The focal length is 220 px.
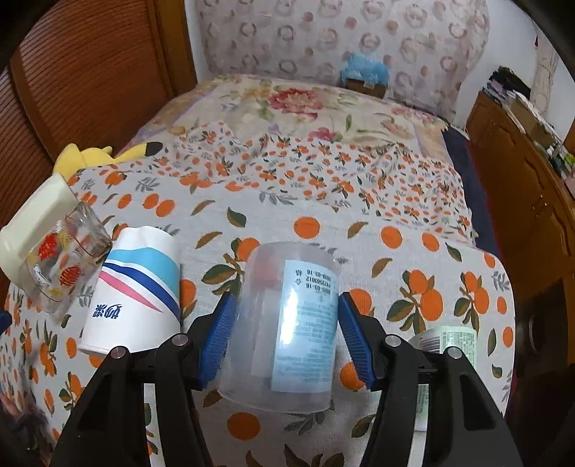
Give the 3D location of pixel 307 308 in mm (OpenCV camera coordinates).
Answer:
(9, 28, 92)

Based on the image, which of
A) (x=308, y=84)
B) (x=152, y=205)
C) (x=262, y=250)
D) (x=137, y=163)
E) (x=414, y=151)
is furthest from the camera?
(x=308, y=84)

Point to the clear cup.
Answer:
[288,323]

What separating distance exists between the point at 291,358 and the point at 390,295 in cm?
10.4

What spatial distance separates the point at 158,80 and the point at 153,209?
109.4cm

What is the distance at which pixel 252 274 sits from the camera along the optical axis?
4.17 inches

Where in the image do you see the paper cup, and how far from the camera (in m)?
(135,291), 0.094 m

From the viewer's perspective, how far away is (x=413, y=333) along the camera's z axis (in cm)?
13.4

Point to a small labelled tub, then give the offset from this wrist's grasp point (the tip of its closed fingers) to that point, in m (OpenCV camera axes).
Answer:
[446, 341], offset (0.088, 0.019, -0.039)

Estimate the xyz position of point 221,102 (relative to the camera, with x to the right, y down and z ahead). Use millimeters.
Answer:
(-290, -626, 818)

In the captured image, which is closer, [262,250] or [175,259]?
[262,250]

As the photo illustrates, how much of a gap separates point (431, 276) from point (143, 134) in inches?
36.61

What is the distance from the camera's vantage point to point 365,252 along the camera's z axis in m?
0.168

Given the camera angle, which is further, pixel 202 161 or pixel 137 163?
pixel 202 161

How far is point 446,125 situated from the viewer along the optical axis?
2.722 feet

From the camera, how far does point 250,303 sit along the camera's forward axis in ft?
0.315

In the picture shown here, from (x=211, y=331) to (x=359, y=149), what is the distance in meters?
0.725

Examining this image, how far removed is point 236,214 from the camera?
18.7cm

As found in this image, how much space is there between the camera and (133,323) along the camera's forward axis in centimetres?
8.3

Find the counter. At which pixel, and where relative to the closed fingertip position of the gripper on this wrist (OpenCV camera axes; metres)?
(395, 230), offset (0.096, -0.047, 0.049)

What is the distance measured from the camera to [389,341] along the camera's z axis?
7.1cm
